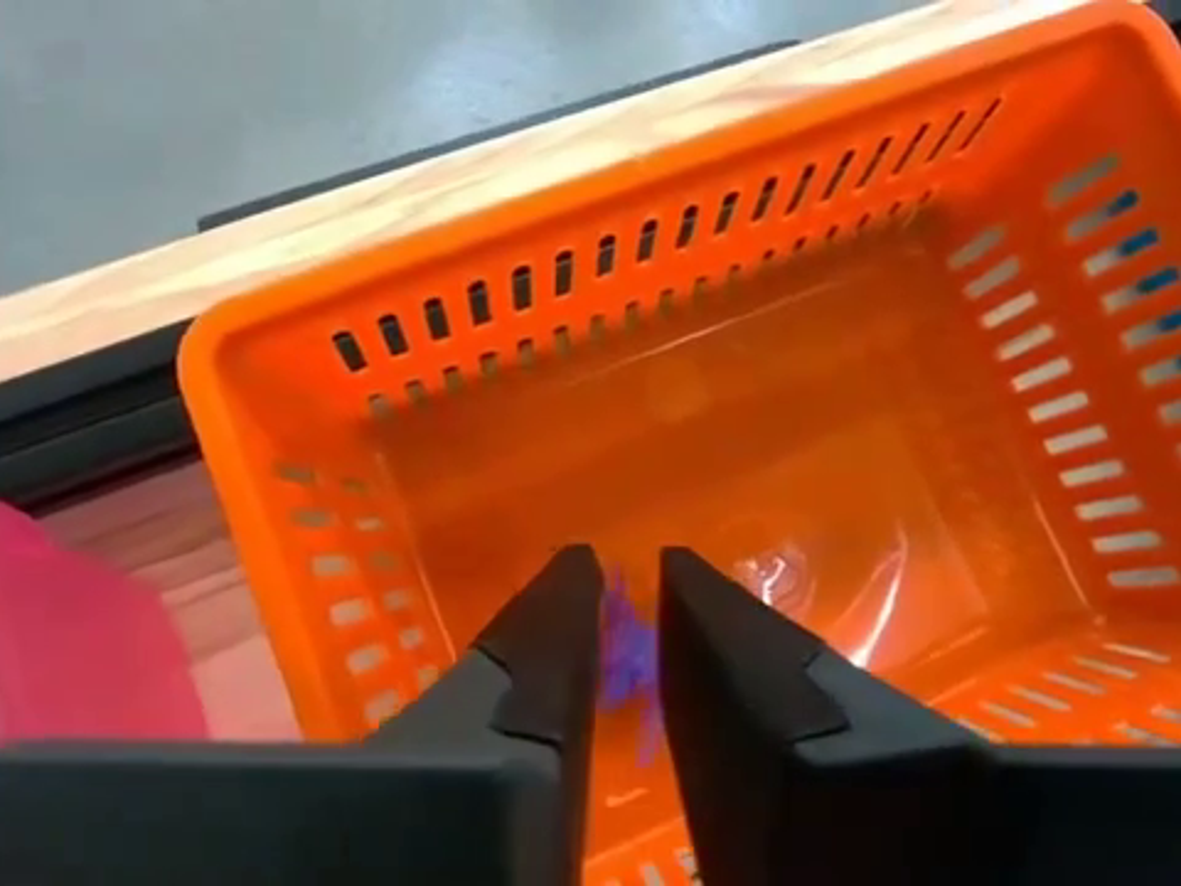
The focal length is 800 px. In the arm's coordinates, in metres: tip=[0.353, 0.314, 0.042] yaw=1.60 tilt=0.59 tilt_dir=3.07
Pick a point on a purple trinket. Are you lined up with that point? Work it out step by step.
Purple trinket: at (621, 663)
Spot straight below the gripper: (601, 603)
Offset right in the image ≈ 0.003 m
Offset up in the image ≈ -0.011 m
Image right, in the arm's axes = (cos(yaw), sin(yaw)) = (cos(1.60), sin(1.60)) = (-0.029, 1.000)
Image up, in the arm's axes = (-sin(yaw), cos(yaw)) = (-1.000, -0.029)
Move = offset right × image right + offset up × image up = 0.003 × (-0.029, 1.000) + (-0.011) × (-1.000, -0.029) = (0.011, 0.003) m
Target = tip + move = (0.353, 0.314) + (0.011, 0.003) = (0.364, 0.317) m
Length of the move = √(0.011² + 0.003²) = 0.011 m
Lined up (within 0.02 m)? 0.011 < 0.02, so yes
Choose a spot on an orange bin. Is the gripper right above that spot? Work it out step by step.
Orange bin: at (1049, 468)
Spot straight below the gripper: (601, 603)
Offset right in the image ≈ 0.089 m
Offset up in the image ≈ 0.024 m
Image right, in the arm's axes = (cos(yaw), sin(yaw)) = (cos(1.60), sin(1.60)) = (-0.029, 1.000)
Image up, in the arm's axes = (-sin(yaw), cos(yaw)) = (-1.000, -0.029)
Move = offset right × image right + offset up × image up = 0.089 × (-0.029, 1.000) + 0.024 × (-1.000, -0.029) = (-0.027, 0.088) m
Target = tip + move = (0.353, 0.314) + (-0.027, 0.088) = (0.326, 0.402) m
Length of the move = √((-0.027)² + 0.088²) = 0.092 m
Lined up (within 0.02 m)? 0.092 ≥ 0.02, so no
